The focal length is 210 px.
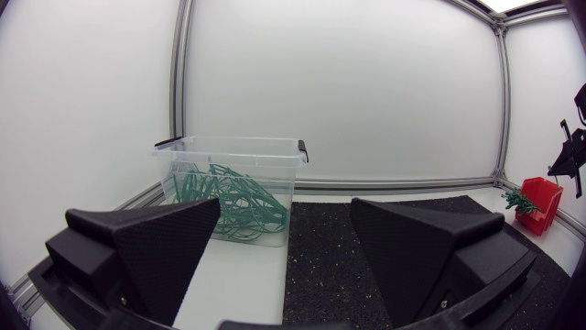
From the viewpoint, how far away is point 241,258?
1.020 feet

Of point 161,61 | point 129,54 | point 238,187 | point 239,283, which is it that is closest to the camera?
point 239,283

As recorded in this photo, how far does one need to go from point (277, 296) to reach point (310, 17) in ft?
2.27

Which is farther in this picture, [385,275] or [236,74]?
[236,74]

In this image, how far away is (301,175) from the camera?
647mm

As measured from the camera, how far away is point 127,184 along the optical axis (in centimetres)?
39.5

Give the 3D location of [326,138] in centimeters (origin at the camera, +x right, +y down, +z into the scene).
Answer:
(12.8, -3.2, 62.2)

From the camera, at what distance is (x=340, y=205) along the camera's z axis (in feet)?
1.64

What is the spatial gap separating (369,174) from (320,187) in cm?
17.7

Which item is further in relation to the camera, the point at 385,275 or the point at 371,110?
the point at 371,110

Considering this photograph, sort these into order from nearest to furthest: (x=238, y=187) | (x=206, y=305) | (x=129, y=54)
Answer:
(x=206, y=305) → (x=238, y=187) → (x=129, y=54)

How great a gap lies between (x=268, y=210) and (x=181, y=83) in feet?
1.60

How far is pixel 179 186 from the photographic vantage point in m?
0.33

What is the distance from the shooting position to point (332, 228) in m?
0.39

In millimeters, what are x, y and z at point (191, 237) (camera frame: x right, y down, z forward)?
(-39, 37, 75)

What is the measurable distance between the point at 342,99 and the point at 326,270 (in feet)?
1.57

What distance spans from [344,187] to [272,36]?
51.0cm

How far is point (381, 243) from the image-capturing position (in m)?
0.07

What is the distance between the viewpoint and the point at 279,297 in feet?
0.76

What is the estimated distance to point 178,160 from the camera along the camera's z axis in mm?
314

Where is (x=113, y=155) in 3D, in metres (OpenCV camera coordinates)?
(-0.382, 0.013, 0.347)

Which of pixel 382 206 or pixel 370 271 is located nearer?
pixel 382 206

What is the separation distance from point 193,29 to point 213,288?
0.72m
